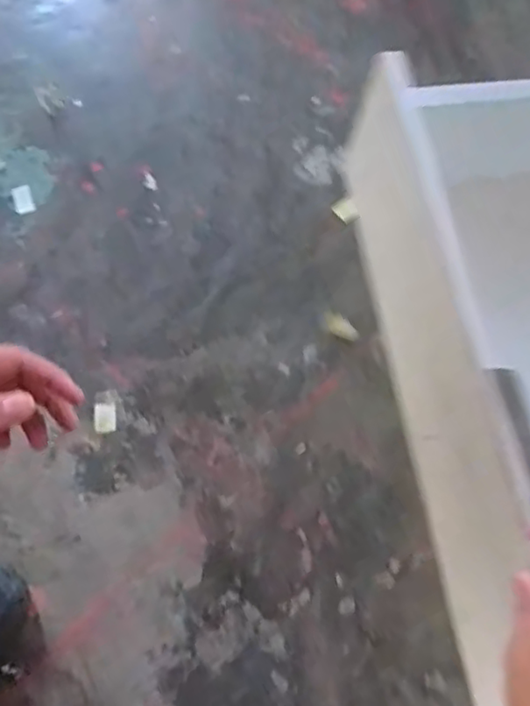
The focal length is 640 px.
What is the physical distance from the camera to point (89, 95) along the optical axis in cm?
78.0

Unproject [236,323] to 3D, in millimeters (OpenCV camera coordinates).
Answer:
(-30, -33, 698)

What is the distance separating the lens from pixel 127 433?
666mm

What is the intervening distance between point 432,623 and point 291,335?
31.2 cm

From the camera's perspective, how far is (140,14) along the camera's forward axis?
2.638 feet

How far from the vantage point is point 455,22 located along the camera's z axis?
789mm

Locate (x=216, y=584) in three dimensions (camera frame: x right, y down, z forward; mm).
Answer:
(-45, 219, 627)

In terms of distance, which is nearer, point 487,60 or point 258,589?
point 258,589

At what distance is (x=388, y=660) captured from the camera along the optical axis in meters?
0.609

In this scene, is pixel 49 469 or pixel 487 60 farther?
pixel 487 60

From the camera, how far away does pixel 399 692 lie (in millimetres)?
601

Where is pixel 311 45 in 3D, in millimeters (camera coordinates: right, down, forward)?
(59, -393, 795)

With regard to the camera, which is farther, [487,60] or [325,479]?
[487,60]

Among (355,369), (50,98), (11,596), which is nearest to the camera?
(11,596)

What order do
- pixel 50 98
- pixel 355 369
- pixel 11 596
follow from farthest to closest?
1. pixel 50 98
2. pixel 355 369
3. pixel 11 596

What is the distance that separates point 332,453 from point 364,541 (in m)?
0.090

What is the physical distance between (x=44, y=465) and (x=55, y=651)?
0.169 metres

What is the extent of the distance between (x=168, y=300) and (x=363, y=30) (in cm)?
43.4

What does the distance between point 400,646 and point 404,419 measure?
0.210 meters

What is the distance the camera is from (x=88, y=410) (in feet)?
2.200

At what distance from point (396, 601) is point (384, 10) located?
0.703m

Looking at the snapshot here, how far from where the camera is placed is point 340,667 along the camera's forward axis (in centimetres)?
60.8

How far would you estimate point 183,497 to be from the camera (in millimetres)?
648
